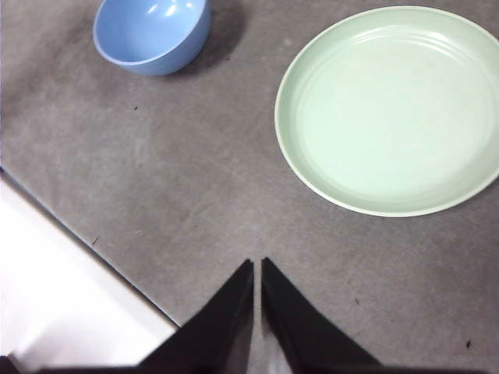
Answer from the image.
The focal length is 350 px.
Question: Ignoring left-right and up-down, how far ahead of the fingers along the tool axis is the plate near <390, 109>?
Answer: Close to 22 cm.

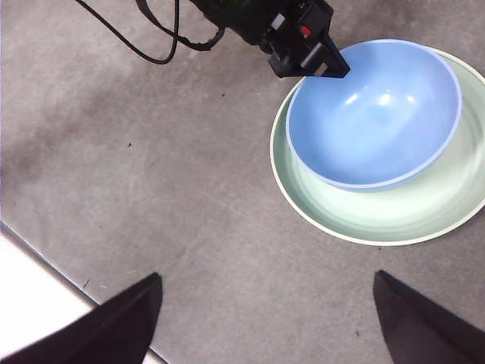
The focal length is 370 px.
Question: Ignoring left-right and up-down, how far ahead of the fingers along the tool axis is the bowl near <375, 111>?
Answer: Close to 25 cm.

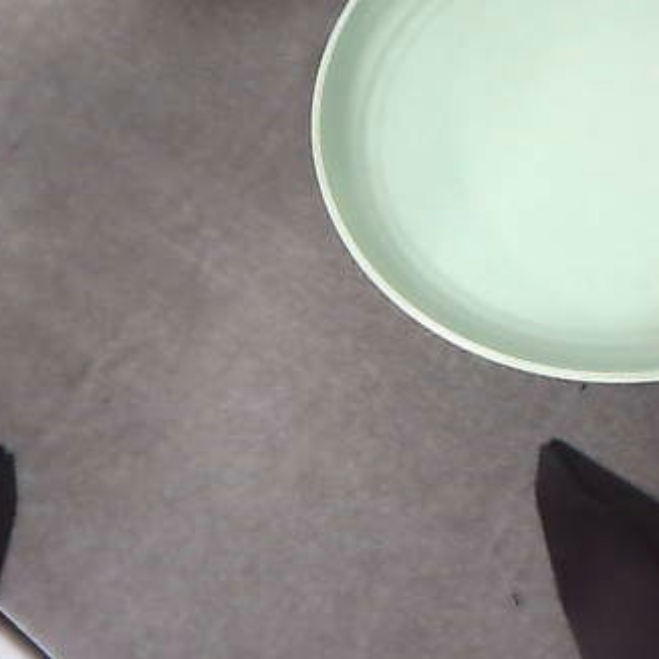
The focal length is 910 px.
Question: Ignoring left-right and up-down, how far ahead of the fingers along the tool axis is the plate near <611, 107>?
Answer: Close to 22 cm.

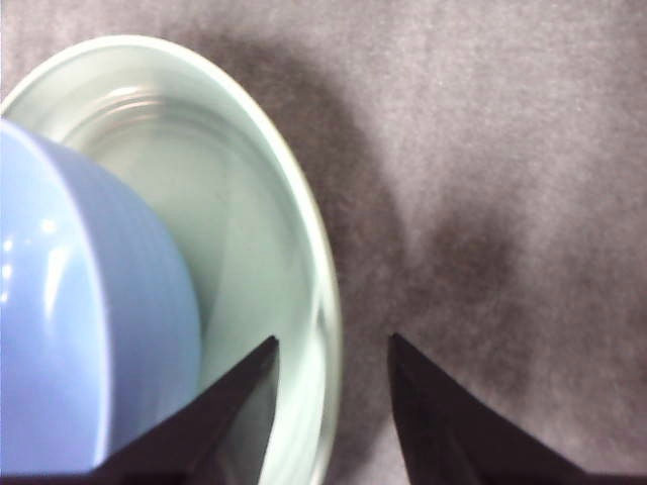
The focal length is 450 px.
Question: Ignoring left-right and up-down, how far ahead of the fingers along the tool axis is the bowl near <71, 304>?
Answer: Close to 5 cm.

